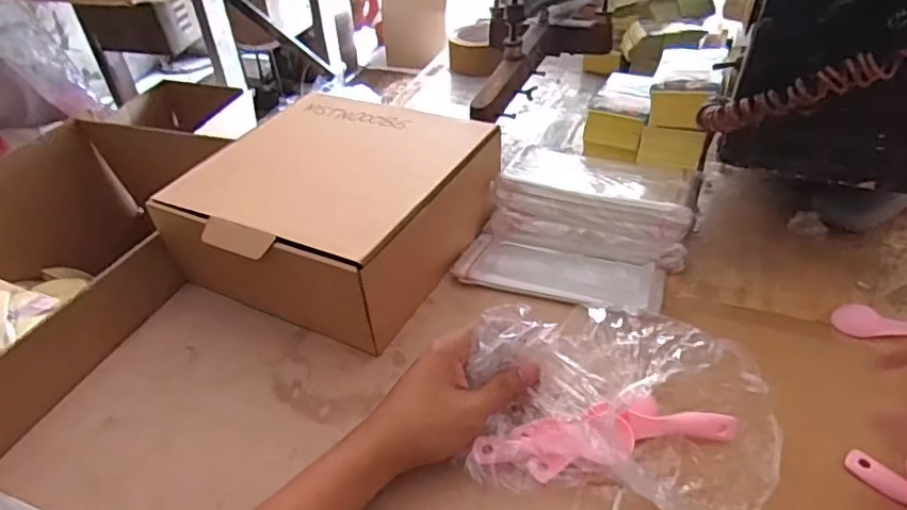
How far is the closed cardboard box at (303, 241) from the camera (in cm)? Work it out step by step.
Edges: (154, 194), (426, 299)
Physical size: about 30.5 cm
Size in pixels = sqrt((426 - 154)^2 + (299 - 194)^2) = 292 px
Focal length: about 600 px
Depth = focal length * physical size / size in pixels = 600 * 30.5 / 292 = 62.7 cm
